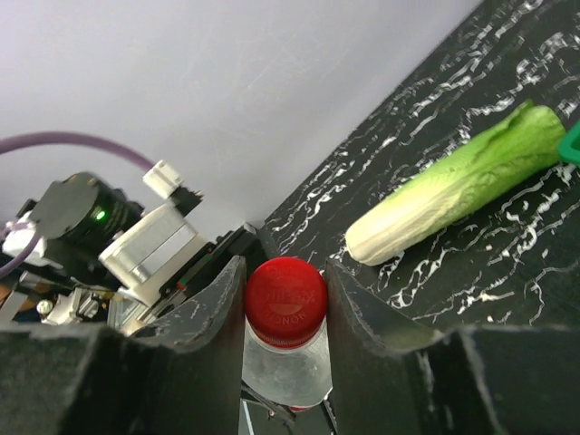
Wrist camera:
Nearer to camera: the cabbage at pixel (454, 186), or the spot at pixel (197, 309)? The spot at pixel (197, 309)
Nearer to camera: the spot at pixel (268, 204), or the spot at pixel (118, 183)? The spot at pixel (118, 183)
Nearer to camera: the spot at pixel (185, 228), or the red cap at pixel (285, 299)? The red cap at pixel (285, 299)
Nearer to camera: the spot at pixel (236, 237), or the spot at pixel (364, 225)? The spot at pixel (236, 237)
How far back from the lens is the spot at pixel (245, 98)? Report lengths in centimeters. About 70.1 cm
How much distance lies between the red cap at pixel (285, 299) and the cabbage at pixel (454, 186), point to point? Report lengths in centimeters. About 37.6 cm
